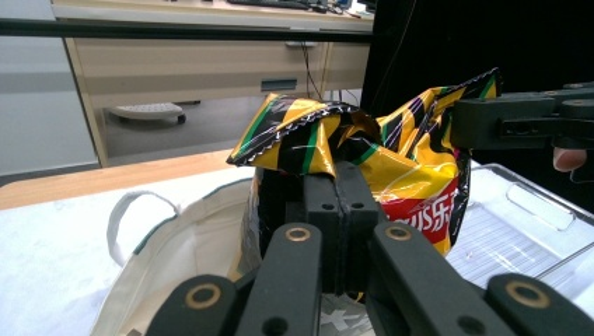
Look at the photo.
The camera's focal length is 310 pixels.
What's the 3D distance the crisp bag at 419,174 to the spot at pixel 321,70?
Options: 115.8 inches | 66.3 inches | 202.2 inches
66.3 inches
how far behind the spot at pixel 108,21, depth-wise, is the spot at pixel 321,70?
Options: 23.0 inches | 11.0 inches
23.0 inches
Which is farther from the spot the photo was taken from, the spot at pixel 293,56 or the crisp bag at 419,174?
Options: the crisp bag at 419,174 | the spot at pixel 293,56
the spot at pixel 293,56
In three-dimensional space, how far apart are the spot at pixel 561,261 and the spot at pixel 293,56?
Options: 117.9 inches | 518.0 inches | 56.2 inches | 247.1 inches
56.2 inches
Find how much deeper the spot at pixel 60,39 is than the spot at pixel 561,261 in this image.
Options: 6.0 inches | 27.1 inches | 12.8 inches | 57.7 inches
27.1 inches
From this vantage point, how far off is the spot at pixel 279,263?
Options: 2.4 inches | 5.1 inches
2.4 inches
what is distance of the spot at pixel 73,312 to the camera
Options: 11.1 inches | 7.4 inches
11.1 inches
